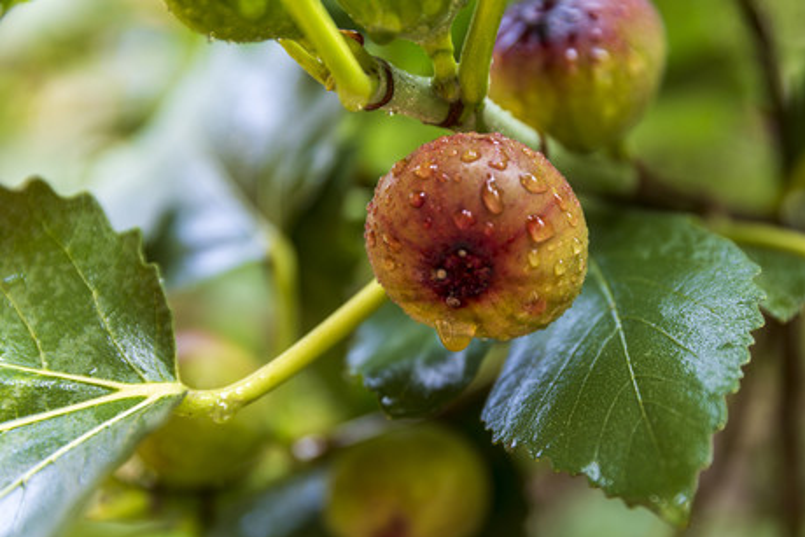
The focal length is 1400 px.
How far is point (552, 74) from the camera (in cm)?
29.3
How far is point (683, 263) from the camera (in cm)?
27.2
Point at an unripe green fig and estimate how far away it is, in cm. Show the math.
Location: (478, 238)
Endpoints: (375, 196), (583, 280)
Apparent size = sqrt((583 - 375)**2 + (280 - 196)**2) = 224 px
True size ~ 3.8 cm
Depth = focal length * true size / apparent size = 1400 * 3.8 / 224 = 23.8 cm
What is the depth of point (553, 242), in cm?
23.7
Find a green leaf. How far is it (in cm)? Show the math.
Location: (636, 364)
Endpoints: (573, 469), (709, 235)
Apparent size = sqrt((709 - 573)**2 + (469 - 235)**2) = 271 px
True size ~ 4.9 cm
Depth = focal length * true size / apparent size = 1400 * 4.9 / 271 = 25.3 cm
